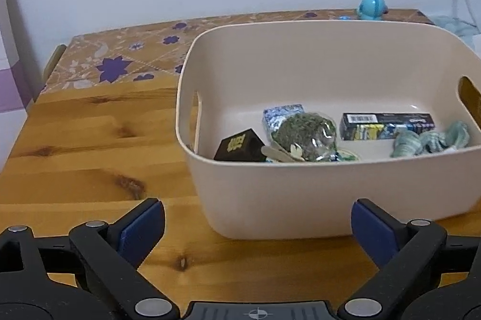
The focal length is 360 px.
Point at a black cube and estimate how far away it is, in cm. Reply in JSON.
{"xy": [239, 145], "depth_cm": 33.6}
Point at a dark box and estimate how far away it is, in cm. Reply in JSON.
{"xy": [387, 125], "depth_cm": 37.9}
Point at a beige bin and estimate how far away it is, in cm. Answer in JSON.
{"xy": [355, 188], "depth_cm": 23.6}
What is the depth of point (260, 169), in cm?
21.9
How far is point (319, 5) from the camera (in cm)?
67.9
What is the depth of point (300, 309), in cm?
6.1
